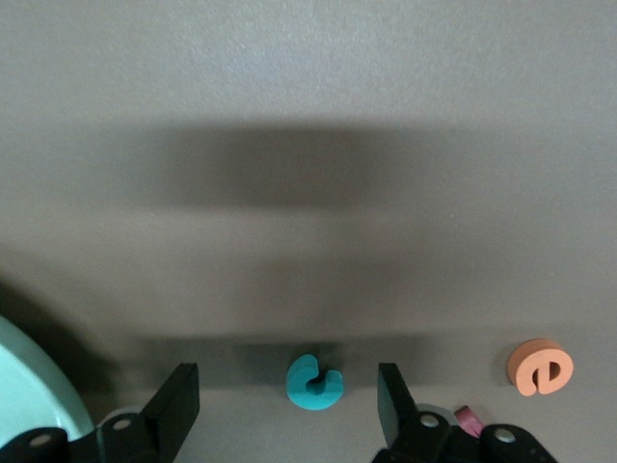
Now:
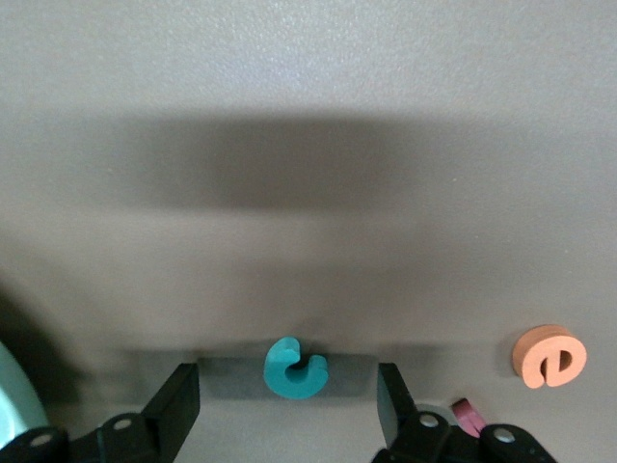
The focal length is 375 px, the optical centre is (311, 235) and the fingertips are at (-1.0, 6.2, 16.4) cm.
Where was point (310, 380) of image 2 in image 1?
[327, 393]
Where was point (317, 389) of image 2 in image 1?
[333, 400]
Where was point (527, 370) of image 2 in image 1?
[521, 380]
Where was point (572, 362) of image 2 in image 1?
[560, 372]
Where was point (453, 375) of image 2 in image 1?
[454, 381]
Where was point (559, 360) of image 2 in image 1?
[549, 370]
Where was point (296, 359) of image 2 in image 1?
[316, 374]
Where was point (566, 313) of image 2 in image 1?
[554, 329]
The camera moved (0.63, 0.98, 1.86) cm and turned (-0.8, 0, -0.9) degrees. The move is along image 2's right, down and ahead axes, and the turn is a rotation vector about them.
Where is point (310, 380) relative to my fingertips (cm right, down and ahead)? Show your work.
Match in image 1: (327, 393)
Lens distortion: small
With the camera's turn undone = (327, 393) rotated by (0.8, 0, 0.9) degrees = (324, 387)
Parallax in x = 324 - 310 = 14 px
Pixels from centre = 324 - 311 = 13 px
Depth = (focal length * move right - pixels from centre * move ahead) / parallax = (375 * 0.63 - 13 * 1.86) / 14 = (236.25 - 24.18) / 14 = 212.07 / 14 = 15.1 cm
Right of the camera = (x - centre x) * depth / focal length = (310 - 311) * 15.1 / 375 = 0.0 cm
Down from the camera = (y - centre y) * depth / focal length = (380 - 235) * 15.1 / 375 = 5.8 cm
From the fingertips = (right, down, depth) - fingertips = (0.0, 5.8, 15.1) - (-1.0, 6.2, 16.4) = (1.0, -0.4, -1.3) cm
Is that point where the fingertips would close? yes
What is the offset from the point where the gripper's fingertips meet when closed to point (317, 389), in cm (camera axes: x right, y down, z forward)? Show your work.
Match in image 1: (333, 400)
Lens distortion: small
With the camera's turn undone = (333, 400) rotated by (0.8, 0, 0.9) degrees = (330, 394)
Parallax in x = 330 - 317 = 13 px
Pixels from centre = 330 - 311 = 19 px
Depth = (focal length * move right - pixels from centre * move ahead) / parallax = (375 * 0.63 - 19 * 1.86) / 13 = (236.25 - 35.34) / 13 = 200.91 / 13 = 15.5 cm
Right of the camera = (x - centre x) * depth / focal length = (317 - 311) * 15.5 / 375 = 0.2 cm
Down from the camera = (y - centre y) * depth / focal length = (389 - 235) * 15.5 / 375 = 6.4 cm
From the fingertips = (right, down, depth) - fingertips = (0.2, 6.4, 15.5) - (-1.0, 6.2, 16.4) = (1.2, 0.2, -0.9) cm
Is that point where the fingertips would close? yes
